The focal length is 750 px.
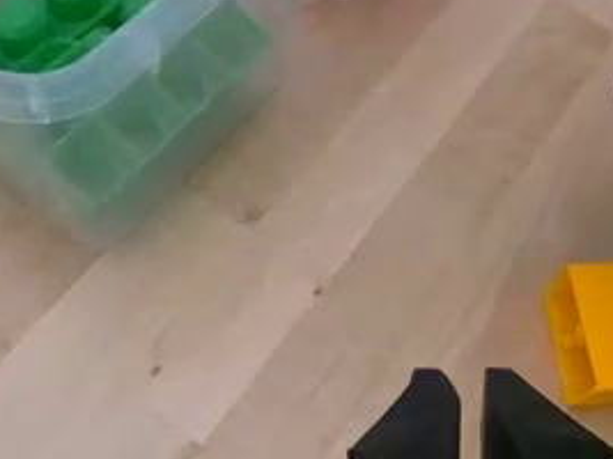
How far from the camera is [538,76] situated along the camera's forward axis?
442 millimetres

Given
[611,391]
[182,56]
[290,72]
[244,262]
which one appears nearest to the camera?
[182,56]

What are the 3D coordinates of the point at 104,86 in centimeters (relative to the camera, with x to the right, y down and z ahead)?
(-5.9, -4.2, 23.1)

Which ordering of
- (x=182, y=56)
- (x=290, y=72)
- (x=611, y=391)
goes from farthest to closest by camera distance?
(x=290, y=72) → (x=611, y=391) → (x=182, y=56)

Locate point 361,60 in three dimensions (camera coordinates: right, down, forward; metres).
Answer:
(0.032, -0.095, 0.432)

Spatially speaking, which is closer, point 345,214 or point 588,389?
point 588,389

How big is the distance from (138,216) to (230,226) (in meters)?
0.044

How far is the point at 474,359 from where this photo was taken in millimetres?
353

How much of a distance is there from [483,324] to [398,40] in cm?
18.0

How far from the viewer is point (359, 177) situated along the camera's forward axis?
395 mm

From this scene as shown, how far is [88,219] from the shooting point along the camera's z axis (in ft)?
1.078

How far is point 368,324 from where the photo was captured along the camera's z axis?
35.6 cm

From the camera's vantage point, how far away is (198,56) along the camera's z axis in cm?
30.8

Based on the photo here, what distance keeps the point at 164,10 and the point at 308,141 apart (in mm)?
166

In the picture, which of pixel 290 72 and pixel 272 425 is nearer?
pixel 272 425

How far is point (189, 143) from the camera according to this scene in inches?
14.02

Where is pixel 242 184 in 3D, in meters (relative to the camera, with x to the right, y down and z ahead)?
(-0.032, -0.022, 0.386)

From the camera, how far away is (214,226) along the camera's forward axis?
1.226 feet

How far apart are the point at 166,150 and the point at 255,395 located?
0.384 feet

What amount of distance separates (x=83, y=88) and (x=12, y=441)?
0.170 m

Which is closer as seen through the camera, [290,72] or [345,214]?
[345,214]

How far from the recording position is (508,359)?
355 mm

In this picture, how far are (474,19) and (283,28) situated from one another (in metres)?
0.149
